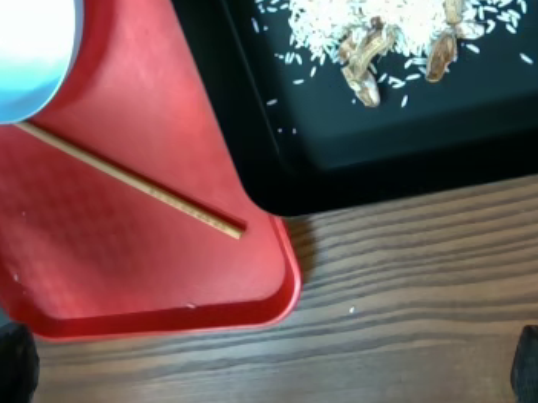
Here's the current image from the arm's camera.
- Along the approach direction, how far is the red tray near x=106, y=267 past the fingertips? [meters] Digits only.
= 0.259
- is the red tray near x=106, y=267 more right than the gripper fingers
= No
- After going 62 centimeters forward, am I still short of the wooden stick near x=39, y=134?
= No
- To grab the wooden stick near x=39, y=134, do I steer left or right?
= left
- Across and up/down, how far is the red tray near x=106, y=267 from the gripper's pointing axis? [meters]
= left: 0.138, down: 0.170
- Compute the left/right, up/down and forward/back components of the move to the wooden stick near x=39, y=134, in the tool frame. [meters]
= left: 0.175, down: 0.059, forward: 0.269
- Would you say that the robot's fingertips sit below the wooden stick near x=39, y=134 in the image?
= Yes
